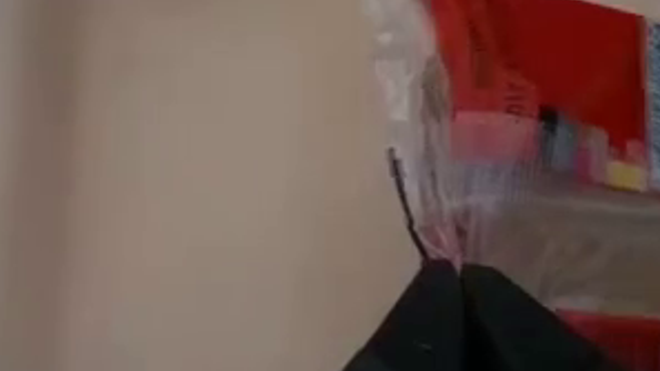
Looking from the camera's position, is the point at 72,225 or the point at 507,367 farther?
the point at 72,225

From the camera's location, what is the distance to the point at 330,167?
0.725 ft

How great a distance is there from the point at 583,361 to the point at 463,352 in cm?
1.2

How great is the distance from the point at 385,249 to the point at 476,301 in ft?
0.400

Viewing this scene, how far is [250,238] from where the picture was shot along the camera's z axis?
0.222 m

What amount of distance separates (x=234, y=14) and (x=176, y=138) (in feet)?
0.151

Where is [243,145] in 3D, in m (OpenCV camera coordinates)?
(-0.027, -0.013, 0.231)

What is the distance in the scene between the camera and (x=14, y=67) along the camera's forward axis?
0.264m

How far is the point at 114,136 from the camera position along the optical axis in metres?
0.245

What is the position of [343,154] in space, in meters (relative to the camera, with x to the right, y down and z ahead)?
(0.005, -0.010, 0.221)

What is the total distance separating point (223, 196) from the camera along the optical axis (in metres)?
0.228

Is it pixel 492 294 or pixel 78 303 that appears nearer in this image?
pixel 492 294

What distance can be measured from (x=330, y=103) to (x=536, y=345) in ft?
0.524

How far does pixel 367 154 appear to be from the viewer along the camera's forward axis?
21.9 cm

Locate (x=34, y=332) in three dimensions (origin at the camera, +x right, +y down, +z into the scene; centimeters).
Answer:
(-9.2, 4.6, 23.5)

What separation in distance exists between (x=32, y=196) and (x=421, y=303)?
19.4 cm

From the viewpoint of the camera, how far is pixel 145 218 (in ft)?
0.766

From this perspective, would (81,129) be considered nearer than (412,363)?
No

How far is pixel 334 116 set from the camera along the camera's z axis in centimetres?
22.5

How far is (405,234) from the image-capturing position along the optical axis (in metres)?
0.209

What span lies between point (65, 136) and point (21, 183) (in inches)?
0.84
